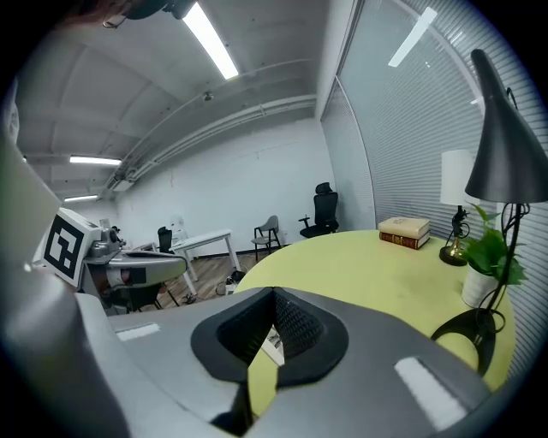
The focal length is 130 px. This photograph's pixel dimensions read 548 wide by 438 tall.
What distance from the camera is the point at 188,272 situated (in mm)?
2437

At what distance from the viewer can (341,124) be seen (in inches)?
52.81

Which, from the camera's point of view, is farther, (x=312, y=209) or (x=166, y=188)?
(x=166, y=188)

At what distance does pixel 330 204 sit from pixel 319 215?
28.6cm

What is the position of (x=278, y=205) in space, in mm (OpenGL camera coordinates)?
(115, 311, -2638)

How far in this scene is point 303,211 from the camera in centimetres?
257.2

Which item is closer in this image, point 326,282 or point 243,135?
point 326,282

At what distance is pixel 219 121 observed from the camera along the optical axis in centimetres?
197.3

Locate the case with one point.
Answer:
[276,342]

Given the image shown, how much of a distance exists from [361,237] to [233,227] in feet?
8.616

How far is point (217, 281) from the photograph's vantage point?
1927mm

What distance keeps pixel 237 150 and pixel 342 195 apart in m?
2.326

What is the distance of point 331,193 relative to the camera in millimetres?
2030

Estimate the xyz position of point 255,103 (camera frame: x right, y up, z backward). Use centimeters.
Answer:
(-36.0, 240.9, -210.8)

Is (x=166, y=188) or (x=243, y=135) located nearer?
(x=243, y=135)

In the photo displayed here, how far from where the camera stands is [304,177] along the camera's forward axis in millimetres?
2447

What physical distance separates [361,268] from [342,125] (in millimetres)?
1756

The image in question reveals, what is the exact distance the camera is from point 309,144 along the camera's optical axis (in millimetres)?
2311
